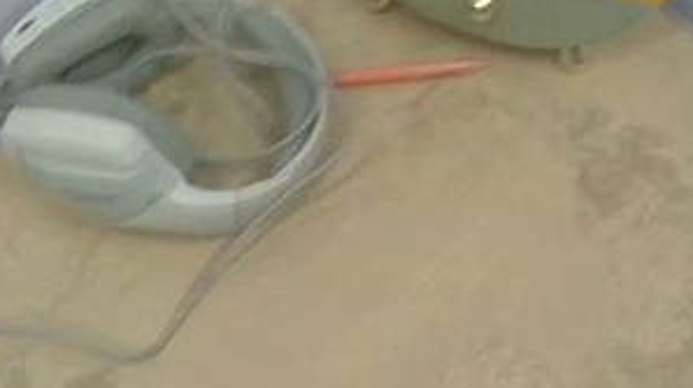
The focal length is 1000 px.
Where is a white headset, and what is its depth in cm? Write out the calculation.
Position in the image: (94, 45)
Edge pixels: (4, 77), (324, 133)
Size in the image = √((324 - 4)² + (133 - 77)²) = 325 px
True size ≈ 20.5 cm
Depth = focal length · true size / size in the image = 1000 · 20.5 / 325 = 63.1 cm
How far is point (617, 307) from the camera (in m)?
0.657
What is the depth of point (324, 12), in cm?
75.8
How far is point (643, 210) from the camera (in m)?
0.695
